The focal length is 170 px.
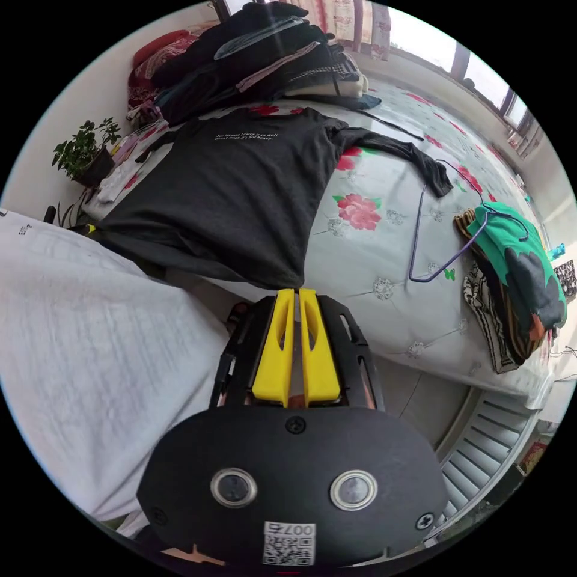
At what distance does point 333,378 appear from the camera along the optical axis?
6.2cm

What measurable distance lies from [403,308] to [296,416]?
22.8 centimetres

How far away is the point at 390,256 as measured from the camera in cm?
22.2

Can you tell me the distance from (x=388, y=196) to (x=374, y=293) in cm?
18.8

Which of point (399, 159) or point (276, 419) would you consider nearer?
point (276, 419)

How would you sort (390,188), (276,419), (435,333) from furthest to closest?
1. (390,188)
2. (435,333)
3. (276,419)

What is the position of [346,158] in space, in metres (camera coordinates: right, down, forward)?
(0.117, -0.278, 0.267)

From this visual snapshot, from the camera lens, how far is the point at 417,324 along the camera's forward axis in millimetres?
203

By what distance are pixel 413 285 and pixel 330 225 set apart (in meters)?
0.154

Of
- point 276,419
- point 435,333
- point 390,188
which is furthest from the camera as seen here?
point 390,188

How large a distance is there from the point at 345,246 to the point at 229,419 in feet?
0.782

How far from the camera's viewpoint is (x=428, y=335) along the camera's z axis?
200mm

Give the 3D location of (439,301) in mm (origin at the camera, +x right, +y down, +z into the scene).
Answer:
(239, 12, 204)

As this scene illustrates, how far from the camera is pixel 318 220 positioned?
0.792 ft

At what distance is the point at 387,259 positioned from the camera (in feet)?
0.728

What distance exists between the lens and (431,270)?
21.4 centimetres

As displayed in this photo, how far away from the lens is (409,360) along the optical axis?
8.43 inches

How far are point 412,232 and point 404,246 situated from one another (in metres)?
0.037

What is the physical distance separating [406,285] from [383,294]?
0.139ft

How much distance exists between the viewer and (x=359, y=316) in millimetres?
214

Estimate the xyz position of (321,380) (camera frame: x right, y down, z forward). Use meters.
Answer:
(0.013, 0.035, 0.061)

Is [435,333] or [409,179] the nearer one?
[435,333]
